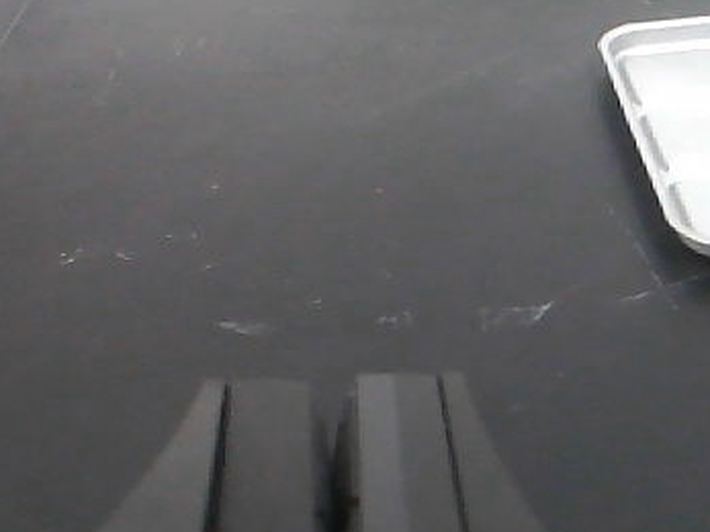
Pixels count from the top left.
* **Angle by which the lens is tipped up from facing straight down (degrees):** 50
